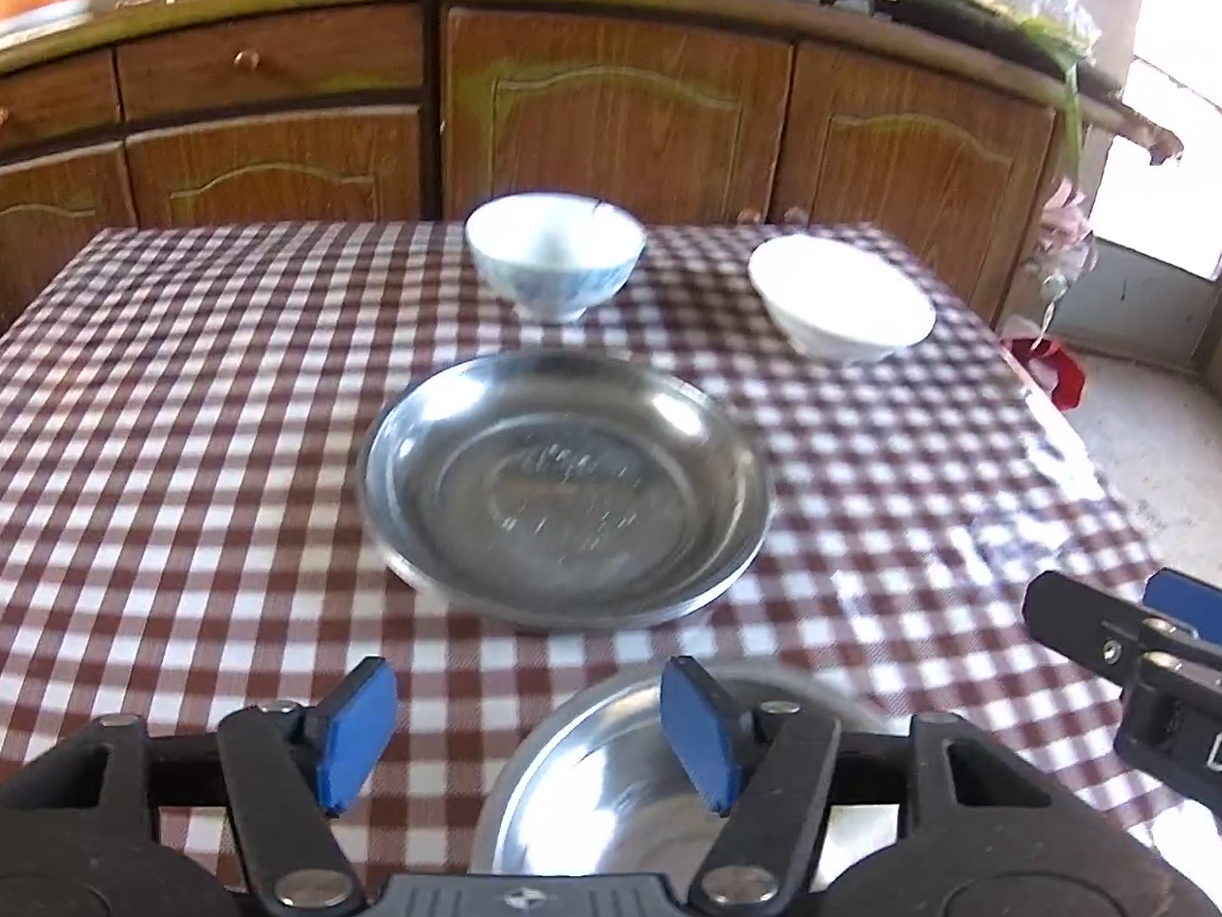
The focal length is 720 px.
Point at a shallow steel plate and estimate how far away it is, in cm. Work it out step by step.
Pixel: (563, 506)
Opposite edges: (359, 490), (771, 490)
Apparent size = 771 - 359 = 412 px
Physical size ≈ 21.0 cm
Depth = focal length · physical size / apparent size = 720 · 21.0 / 412 = 36.7 cm
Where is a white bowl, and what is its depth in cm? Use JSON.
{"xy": [841, 309], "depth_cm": 54.4}
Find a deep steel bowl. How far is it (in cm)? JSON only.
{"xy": [611, 806], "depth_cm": 25.8}
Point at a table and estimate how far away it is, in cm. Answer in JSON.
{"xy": [98, 477], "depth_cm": 39.4}
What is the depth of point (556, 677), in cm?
31.4
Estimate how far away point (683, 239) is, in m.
0.671
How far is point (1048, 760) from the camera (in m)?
0.272
